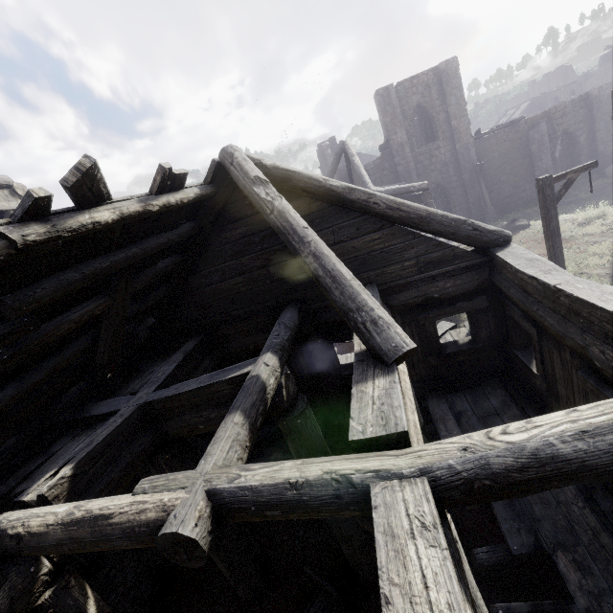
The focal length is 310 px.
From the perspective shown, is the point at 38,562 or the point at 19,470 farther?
the point at 19,470

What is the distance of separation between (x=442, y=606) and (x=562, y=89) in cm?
6556

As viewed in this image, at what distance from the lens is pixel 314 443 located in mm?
4734

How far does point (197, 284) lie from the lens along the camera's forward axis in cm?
687

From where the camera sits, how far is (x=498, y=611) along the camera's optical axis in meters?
3.57

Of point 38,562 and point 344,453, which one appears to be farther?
point 344,453

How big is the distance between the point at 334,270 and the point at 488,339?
464cm

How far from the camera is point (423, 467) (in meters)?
2.09

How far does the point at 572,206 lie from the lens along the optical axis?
70.9ft

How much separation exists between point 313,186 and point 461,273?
3307mm

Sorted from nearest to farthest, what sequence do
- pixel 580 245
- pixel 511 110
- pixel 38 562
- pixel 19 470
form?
pixel 38 562, pixel 19 470, pixel 580 245, pixel 511 110

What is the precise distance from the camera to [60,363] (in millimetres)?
4156

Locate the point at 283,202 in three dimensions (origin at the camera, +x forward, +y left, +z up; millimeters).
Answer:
(4586, 351, 1555)

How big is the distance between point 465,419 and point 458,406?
1.55 ft

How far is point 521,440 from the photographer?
1969 millimetres

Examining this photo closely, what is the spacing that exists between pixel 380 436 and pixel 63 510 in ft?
10.0

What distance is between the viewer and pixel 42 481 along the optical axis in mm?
3602

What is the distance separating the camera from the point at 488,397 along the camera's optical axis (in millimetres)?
6586

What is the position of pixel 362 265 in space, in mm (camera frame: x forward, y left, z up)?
(6129, -1120, 814)

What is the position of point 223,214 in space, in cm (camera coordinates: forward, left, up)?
(621, 168, 187)

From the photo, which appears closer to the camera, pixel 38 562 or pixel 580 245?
pixel 38 562

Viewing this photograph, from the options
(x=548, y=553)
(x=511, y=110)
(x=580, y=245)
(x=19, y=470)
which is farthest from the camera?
(x=511, y=110)

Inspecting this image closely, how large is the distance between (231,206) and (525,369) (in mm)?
6510
